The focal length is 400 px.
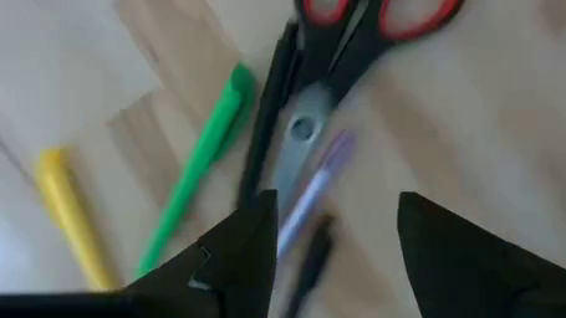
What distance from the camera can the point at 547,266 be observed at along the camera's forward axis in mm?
65

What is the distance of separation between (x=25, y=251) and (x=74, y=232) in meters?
0.040

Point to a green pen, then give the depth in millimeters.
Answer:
(200, 164), 217 millimeters

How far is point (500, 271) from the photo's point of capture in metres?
0.063

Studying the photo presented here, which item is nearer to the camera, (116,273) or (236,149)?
(236,149)

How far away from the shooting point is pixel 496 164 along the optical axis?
0.203 m

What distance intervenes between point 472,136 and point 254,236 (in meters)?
0.161

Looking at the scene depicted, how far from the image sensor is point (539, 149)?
0.652ft

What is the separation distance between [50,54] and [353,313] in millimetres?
219

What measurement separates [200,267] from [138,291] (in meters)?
0.010

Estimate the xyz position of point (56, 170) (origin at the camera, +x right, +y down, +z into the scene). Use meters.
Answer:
(-0.126, 0.006, 0.230)

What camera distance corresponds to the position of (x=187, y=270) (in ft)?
0.217

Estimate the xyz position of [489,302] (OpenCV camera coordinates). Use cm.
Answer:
(3.3, 2.3, 6.3)

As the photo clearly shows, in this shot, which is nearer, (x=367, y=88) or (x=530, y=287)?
(x=530, y=287)

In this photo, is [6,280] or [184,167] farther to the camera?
[6,280]

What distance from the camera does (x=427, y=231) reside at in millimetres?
85

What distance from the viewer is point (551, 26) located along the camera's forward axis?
0.606ft

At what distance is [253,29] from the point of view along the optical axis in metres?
0.201
